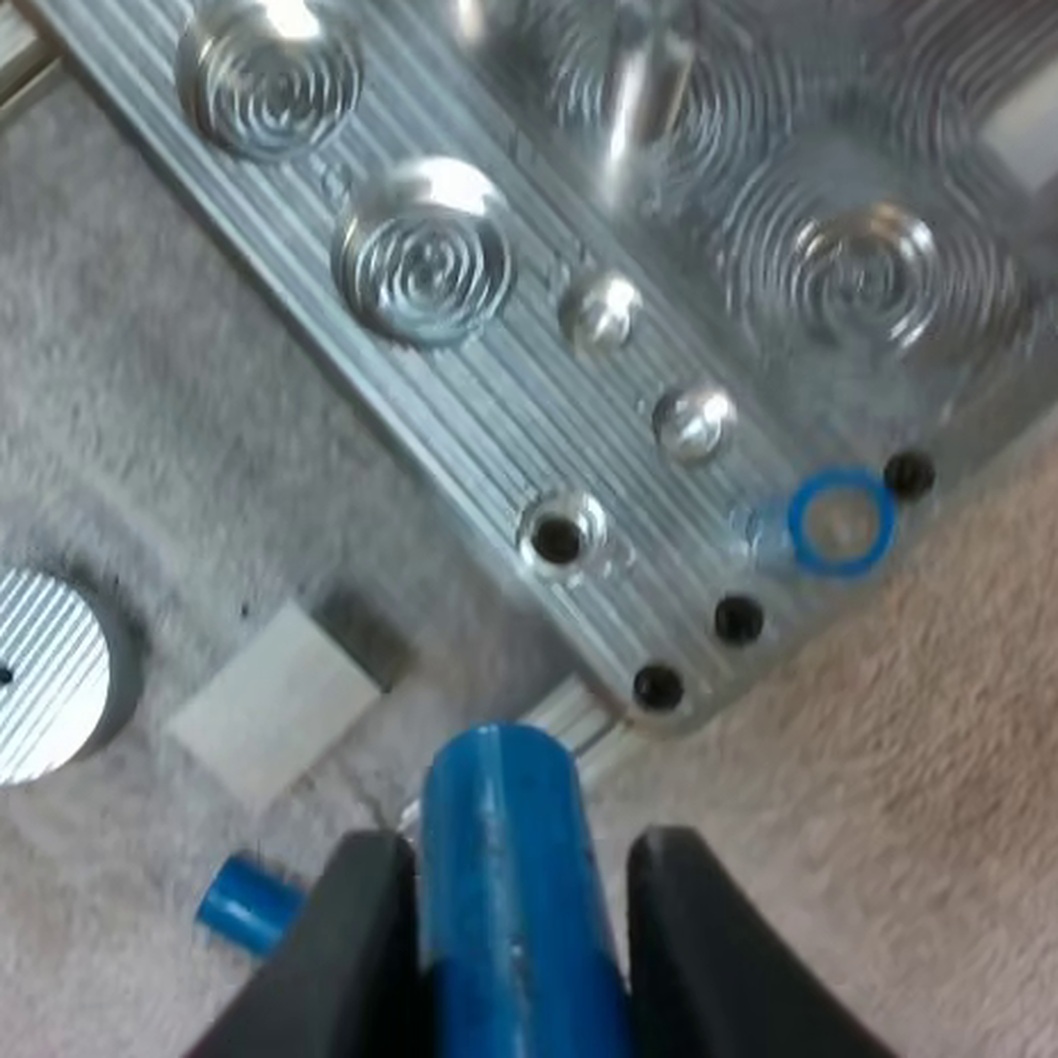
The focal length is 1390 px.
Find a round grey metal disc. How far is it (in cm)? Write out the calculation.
Location: (5, 664)
Endpoints: (7, 568), (7, 783)
Size in pixels = 783 - 568 = 215 px
Real size: about 5.0 cm
Distance = focal length * real size / size in pixels = 1390 * 5.0 / 215 = 32.3 cm
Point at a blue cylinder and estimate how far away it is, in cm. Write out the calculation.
Location: (247, 908)
Endpoints: (228, 941), (270, 873)
Size in pixels = sqrt((270 - 228)^2 + (941 - 873)^2) = 80 px
Real size: about 1.9 cm
Distance = focal length * real size / size in pixels = 1390 * 1.9 / 80 = 33.0 cm
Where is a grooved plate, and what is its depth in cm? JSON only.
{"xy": [632, 304], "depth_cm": 29.4}
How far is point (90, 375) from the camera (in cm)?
35.8
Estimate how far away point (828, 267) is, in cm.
29.3
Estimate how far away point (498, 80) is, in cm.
29.8
